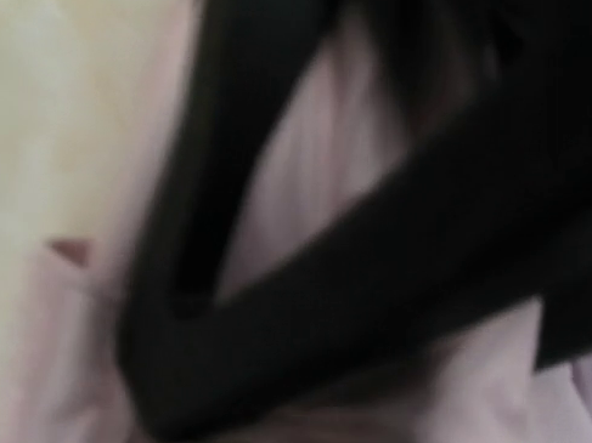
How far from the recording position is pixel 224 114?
0.250 feet

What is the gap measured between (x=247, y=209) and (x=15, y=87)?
0.055m

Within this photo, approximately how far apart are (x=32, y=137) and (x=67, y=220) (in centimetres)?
1.6

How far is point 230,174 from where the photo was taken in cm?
7.8

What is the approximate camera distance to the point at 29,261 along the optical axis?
0.102 metres

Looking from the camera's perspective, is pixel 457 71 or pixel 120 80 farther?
pixel 120 80

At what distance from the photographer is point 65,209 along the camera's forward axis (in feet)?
0.348

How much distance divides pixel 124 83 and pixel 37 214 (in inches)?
1.18

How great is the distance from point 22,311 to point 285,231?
5.1cm

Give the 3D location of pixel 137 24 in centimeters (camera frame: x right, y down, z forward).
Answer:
(-3.1, -3.8, 11.5)

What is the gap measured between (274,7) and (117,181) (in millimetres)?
53

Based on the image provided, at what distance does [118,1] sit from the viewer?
0.114 metres

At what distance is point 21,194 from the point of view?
0.102 meters

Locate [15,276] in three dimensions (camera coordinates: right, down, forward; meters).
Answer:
(-0.048, 0.009, 0.101)

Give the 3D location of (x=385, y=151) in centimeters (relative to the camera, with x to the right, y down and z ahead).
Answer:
(1.3, -1.0, 9.0)

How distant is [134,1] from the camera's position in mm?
115

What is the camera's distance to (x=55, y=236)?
0.344 feet

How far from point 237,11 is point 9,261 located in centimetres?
6.1

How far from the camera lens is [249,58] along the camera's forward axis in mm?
74
